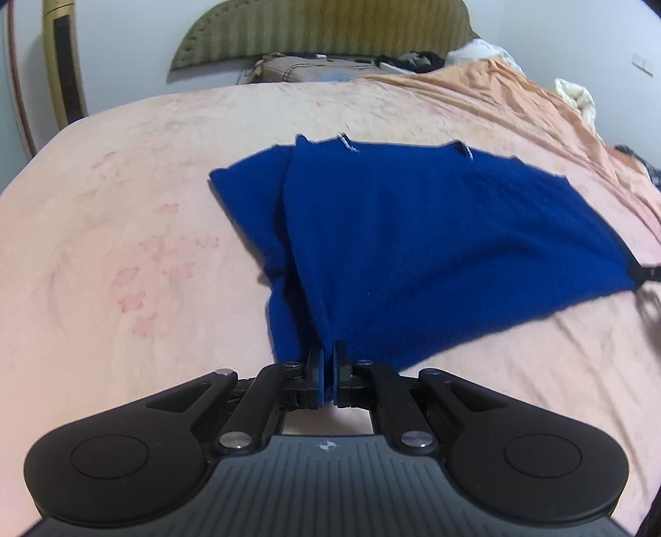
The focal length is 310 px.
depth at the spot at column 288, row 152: 31.1 cm
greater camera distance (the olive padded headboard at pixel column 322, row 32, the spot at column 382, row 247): the olive padded headboard at pixel column 322, row 32
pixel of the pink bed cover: column 123, row 247
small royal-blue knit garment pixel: column 413, row 231
